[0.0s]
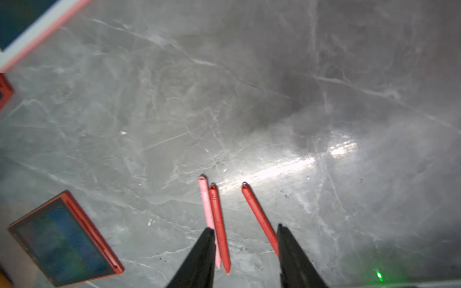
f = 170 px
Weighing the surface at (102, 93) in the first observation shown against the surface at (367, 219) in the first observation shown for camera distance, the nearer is the surface at (367, 219) in the first observation shown.
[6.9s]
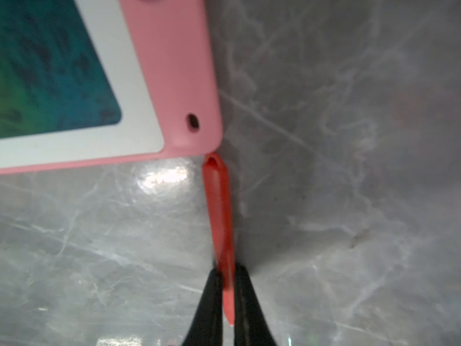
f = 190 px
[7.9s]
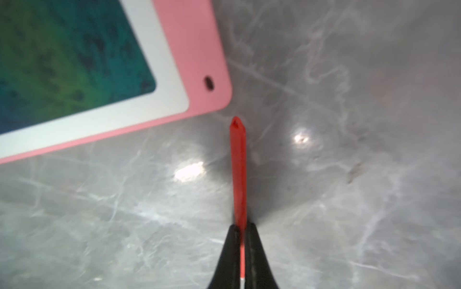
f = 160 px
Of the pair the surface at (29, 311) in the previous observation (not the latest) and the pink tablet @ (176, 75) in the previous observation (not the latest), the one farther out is the surface at (29, 311) in the previous observation (not the latest).
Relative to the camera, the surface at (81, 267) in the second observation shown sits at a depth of 3 in.
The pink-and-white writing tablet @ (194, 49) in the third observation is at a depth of 2 in.
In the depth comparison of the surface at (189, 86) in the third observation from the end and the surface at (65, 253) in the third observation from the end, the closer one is the surface at (189, 86) in the third observation from the end.
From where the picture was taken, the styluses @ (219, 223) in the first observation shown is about 8 in away.
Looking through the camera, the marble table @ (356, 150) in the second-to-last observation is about 2 in away.
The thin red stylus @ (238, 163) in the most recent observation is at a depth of 3 in.
